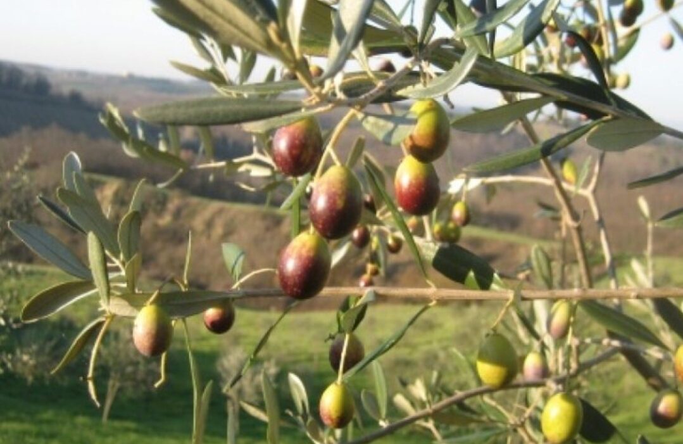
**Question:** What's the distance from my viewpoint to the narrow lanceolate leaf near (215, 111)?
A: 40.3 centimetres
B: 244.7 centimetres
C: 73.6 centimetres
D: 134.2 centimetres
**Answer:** A

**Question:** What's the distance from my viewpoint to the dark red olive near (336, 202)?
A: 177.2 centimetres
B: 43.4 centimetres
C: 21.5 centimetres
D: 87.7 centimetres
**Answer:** B

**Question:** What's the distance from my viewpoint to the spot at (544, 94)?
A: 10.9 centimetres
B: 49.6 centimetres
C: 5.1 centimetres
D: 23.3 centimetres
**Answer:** B

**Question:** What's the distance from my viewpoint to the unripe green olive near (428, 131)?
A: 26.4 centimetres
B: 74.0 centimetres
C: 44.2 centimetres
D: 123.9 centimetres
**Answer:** C

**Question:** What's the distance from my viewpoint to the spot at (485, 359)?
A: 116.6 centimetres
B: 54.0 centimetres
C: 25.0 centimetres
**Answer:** B

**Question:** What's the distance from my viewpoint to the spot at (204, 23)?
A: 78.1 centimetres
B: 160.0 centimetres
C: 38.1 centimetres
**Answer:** C

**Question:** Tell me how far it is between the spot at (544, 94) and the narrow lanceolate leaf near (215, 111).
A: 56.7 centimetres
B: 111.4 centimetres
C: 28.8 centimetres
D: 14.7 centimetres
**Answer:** D

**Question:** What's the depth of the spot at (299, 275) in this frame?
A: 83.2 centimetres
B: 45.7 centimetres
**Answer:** B

